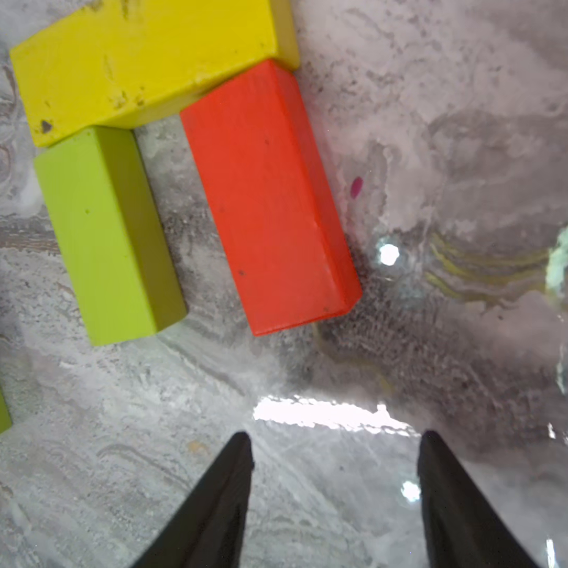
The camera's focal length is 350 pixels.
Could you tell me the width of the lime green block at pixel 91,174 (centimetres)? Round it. Something like 3 cm.
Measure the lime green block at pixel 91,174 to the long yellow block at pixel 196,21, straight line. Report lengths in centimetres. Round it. Roughly 5 cm.
